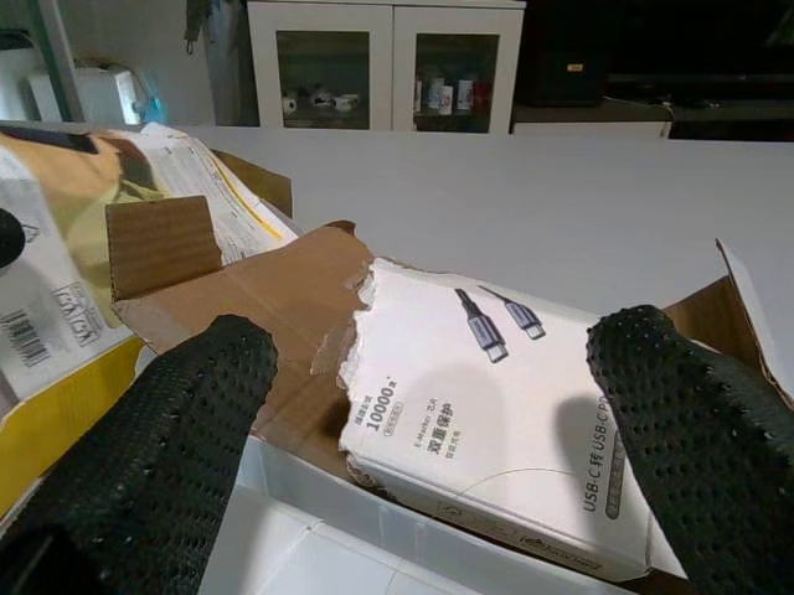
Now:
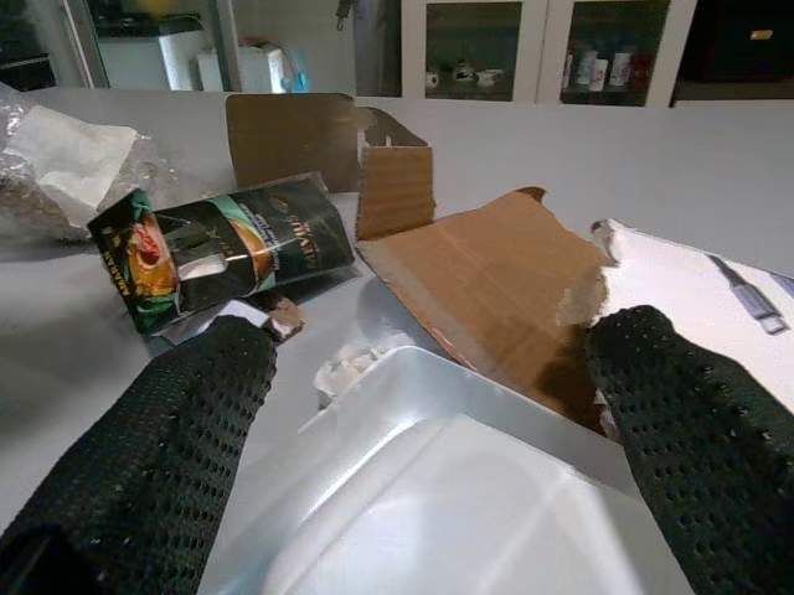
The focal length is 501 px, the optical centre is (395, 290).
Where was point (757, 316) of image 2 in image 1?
[484, 346]
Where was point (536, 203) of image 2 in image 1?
[347, 236]
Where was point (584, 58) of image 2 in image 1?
[433, 85]
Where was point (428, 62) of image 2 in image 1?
[284, 88]
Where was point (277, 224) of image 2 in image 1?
hidden
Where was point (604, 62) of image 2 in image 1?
[450, 88]
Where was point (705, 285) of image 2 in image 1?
[446, 319]
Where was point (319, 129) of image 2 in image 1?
hidden
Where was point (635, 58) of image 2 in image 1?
[476, 85]
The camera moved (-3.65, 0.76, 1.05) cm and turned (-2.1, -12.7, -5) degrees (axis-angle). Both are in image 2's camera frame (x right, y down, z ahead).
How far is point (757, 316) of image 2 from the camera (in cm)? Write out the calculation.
Same point in image 1: (484, 346)
Lens distortion: small
Corrected for the turn = (484, 346) rotated by (2.1, 12.7, 5) degrees = (600, 344)
Parallax in x = 600 - 757 = -157 px
Pixels from centre = 600 - 395 = 205 px
Depth = (focal length * move right - pixels from centre * move ahead) / parallax = (501 * (-3.65) - 205 * 1.05) / (-157) = (-1828.65 - 215.25) / (-157) = -2043.9 / (-157) = 13.0 cm
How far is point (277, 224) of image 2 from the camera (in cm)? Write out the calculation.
Same point in image 1: hidden, so can't triangulate
Depth by eye ~ 20.8 cm
